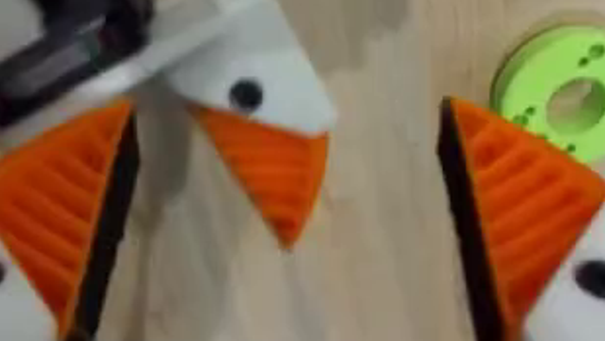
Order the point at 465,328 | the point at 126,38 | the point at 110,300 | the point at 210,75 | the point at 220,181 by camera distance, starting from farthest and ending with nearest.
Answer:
the point at 465,328
the point at 110,300
the point at 220,181
the point at 210,75
the point at 126,38

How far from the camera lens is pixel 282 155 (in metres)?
0.238

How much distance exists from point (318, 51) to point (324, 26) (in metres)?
0.015

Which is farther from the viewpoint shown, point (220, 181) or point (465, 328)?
point (465, 328)

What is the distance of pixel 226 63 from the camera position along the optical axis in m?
0.206

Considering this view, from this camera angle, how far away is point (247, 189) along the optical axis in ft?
0.800

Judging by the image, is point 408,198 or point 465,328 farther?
point 465,328

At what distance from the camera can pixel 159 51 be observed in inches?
7.40

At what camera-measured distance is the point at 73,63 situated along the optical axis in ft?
0.597

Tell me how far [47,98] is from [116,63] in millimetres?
21

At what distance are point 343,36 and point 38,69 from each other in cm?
24.0

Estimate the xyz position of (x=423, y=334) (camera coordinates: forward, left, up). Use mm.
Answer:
(524, -84, -114)

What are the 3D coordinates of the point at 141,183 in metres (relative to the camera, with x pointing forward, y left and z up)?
(0.429, 0.096, -0.007)

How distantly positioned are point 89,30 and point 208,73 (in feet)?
0.133

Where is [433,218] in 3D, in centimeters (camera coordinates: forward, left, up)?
(47.2, -8.4, -3.0)

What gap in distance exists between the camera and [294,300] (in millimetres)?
493

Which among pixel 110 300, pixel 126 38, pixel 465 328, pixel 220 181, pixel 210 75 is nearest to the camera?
pixel 126 38

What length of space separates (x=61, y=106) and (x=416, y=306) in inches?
14.47

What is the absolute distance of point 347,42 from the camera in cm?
39.9

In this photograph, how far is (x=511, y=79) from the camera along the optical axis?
407 millimetres

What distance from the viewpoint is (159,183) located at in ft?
1.415

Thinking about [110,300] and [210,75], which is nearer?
[210,75]

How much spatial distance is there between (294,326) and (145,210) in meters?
0.137
